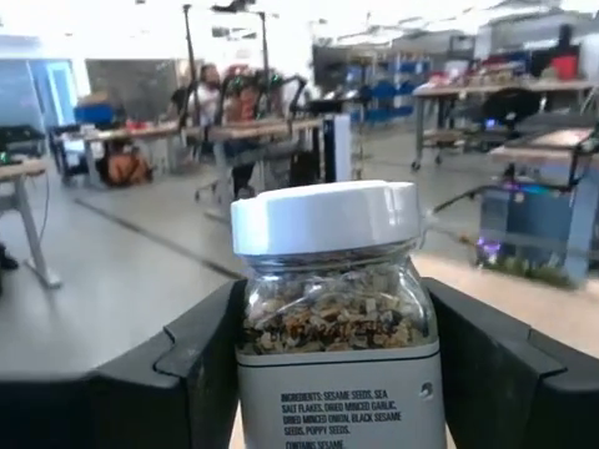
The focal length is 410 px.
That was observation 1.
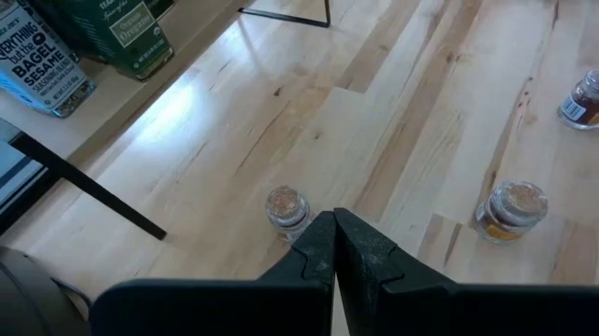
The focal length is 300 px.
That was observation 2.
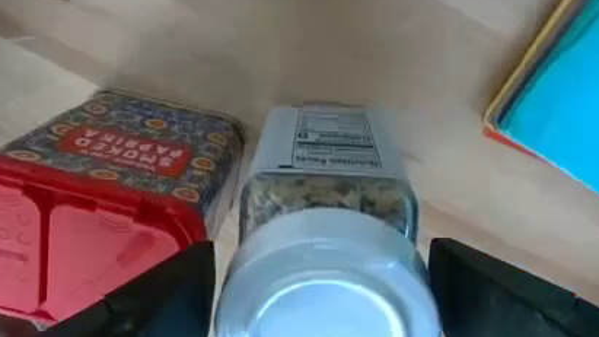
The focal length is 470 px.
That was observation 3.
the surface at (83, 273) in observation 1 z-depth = 2.8 meters
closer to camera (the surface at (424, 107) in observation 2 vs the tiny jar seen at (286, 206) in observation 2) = the tiny jar seen at (286, 206) in observation 2
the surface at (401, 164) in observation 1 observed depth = 5.0 meters
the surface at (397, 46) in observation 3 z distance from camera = 0.2 meters
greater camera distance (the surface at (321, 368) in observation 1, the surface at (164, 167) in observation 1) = the surface at (164, 167) in observation 1
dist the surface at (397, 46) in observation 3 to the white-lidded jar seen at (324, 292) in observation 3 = 0.1 meters
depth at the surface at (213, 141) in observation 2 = 0.4 meters
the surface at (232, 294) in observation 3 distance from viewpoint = 0.1 meters
